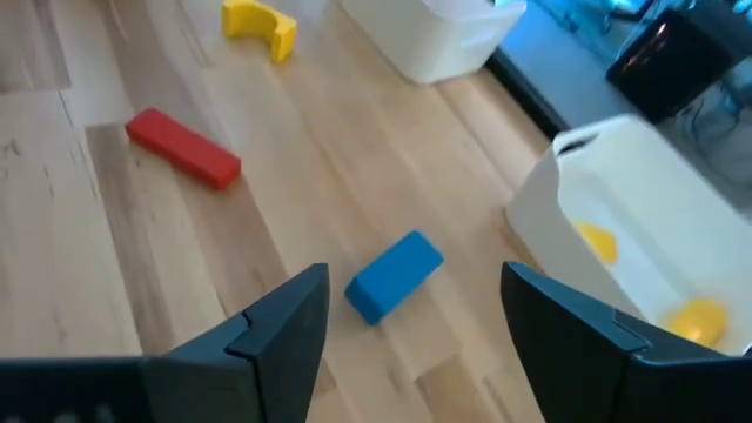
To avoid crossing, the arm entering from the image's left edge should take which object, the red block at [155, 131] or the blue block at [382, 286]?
the red block
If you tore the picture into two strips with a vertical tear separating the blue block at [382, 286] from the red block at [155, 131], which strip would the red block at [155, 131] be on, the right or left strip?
left
